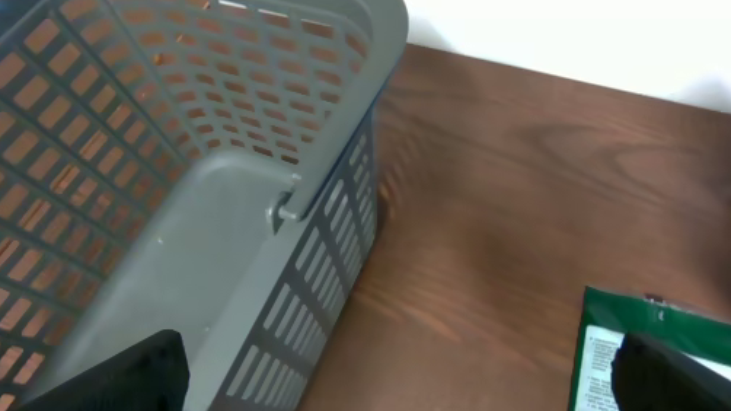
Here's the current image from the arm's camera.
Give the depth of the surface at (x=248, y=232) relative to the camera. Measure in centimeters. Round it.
Somewhere near 50 cm.

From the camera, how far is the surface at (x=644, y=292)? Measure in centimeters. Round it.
44 cm, roughly.

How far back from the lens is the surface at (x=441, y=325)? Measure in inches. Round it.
Approximately 18 in.

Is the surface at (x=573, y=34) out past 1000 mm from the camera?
no

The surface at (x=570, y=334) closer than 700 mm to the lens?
yes

